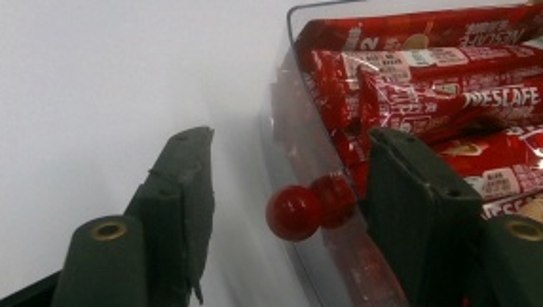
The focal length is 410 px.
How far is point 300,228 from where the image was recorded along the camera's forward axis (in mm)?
126

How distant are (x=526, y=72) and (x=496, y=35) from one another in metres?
0.020

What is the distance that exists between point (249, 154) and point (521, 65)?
0.118 metres

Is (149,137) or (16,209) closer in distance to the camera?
(16,209)

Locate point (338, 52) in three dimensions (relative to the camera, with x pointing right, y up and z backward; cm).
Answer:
(2.4, 3.6, -14.5)

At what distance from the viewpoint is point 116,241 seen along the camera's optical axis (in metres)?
0.063

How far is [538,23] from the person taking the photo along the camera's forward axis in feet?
0.613

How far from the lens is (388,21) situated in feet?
0.493

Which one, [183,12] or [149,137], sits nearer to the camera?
[149,137]

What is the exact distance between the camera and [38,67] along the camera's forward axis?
0.162m

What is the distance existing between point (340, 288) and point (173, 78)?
112 mm

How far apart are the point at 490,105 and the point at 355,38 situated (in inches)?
2.11

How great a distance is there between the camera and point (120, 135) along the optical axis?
0.159 metres

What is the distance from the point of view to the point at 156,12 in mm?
201

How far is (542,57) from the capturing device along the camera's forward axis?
0.583 feet

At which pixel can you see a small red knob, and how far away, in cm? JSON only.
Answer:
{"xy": [295, 213], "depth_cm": 12.5}

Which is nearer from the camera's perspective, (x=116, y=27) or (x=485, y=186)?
(x=485, y=186)

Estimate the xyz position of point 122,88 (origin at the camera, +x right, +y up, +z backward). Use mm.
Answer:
(-63, 28, -171)
